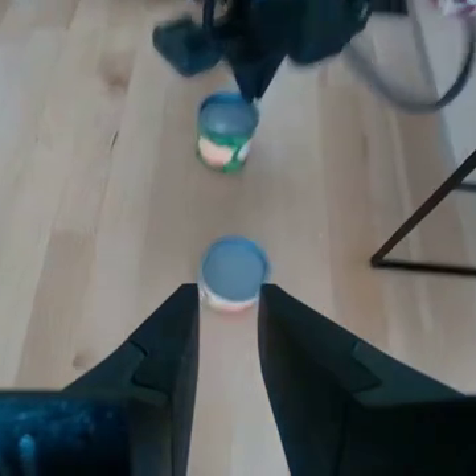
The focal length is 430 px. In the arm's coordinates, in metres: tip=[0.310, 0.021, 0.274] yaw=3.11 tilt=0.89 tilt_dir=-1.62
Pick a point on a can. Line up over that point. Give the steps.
Can: pixel (229, 118)
Spot straight below the gripper: (179, 429)
Offset right in the picture: about 0.047 m
Offset up in the picture: about 0.281 m
Picture right, in the arm's axes = (cos(yaw), sin(yaw)) = (cos(3.11), sin(3.11)) = (-1.000, 0.032)
Picture up, in the arm's axes = (-sin(yaw), cos(yaw)) = (-0.032, -1.000)
Move = offset right * picture right + offset up * picture up = 0.047 * (-1.000, 0.032) + 0.281 * (-0.032, -1.000) = (-0.056, -0.279) m
Target = tip + move = (0.310, 0.021) + (-0.056, -0.279) = (0.254, -0.258) m
Distance to move = sqrt((-0.056)^2 + (-0.279)^2) = 0.285 m
Lined up before the move (within 0.02 m)? 0.285 >= 0.02, so no
